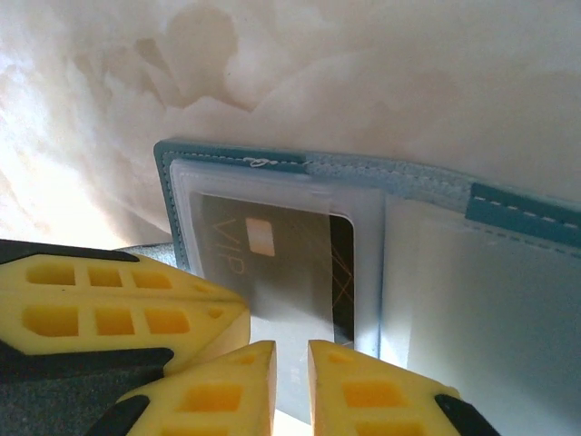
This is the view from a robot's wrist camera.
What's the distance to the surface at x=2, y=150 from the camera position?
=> 19.2 cm
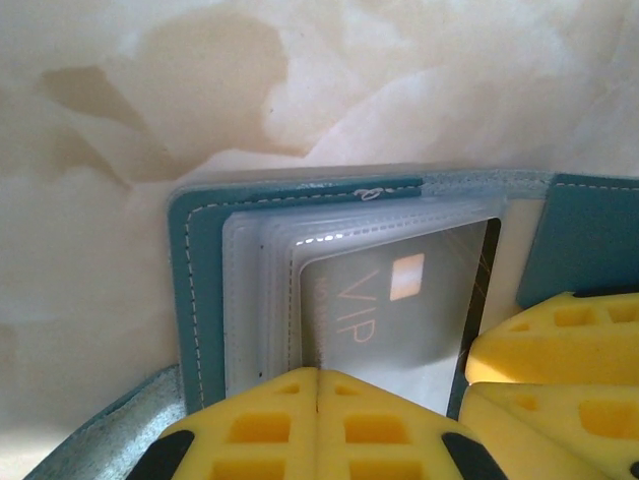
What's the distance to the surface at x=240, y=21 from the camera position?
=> 6.8 cm
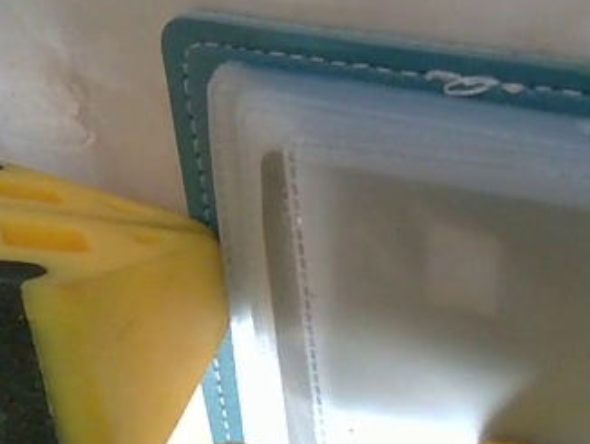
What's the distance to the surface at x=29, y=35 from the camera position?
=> 11.7 cm
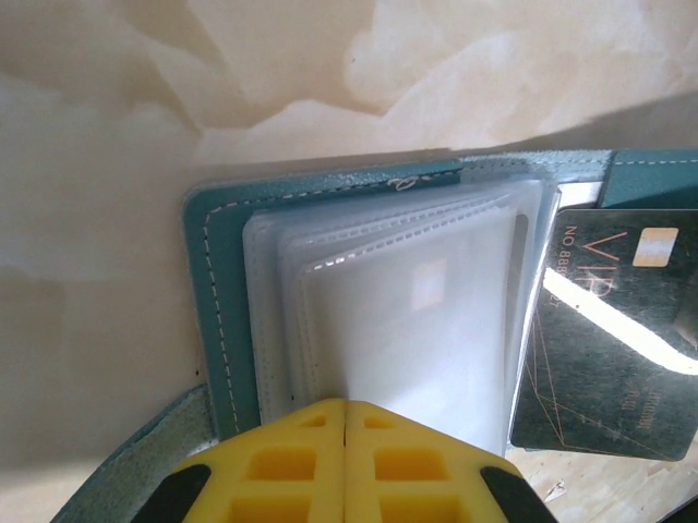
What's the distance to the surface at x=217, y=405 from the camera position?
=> 8.7 cm
